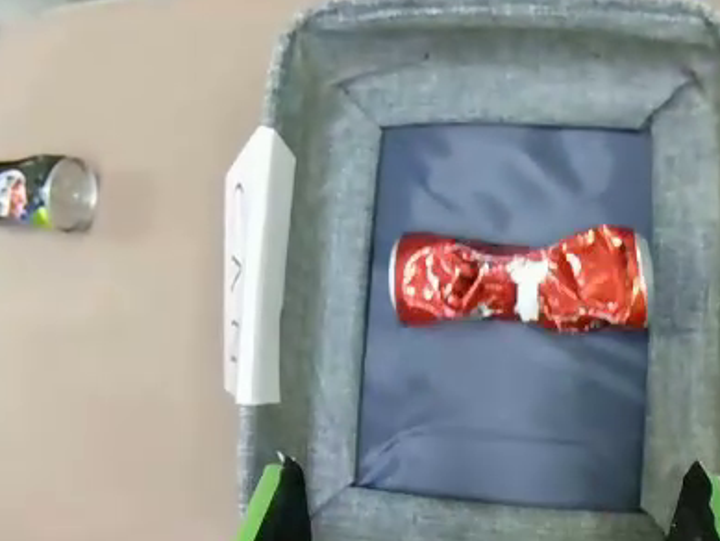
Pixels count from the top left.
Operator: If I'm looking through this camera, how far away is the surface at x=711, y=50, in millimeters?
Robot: Approximately 287 millimeters.
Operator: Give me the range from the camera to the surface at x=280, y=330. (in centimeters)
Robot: Close to 32 centimeters.
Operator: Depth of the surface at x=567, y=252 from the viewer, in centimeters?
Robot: 33 centimeters, roughly.
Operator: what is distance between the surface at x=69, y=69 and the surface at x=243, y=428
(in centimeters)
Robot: That's roughly 35 centimeters.
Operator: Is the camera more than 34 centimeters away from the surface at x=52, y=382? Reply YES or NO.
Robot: YES
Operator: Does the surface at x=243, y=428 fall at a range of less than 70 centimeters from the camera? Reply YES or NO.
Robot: YES
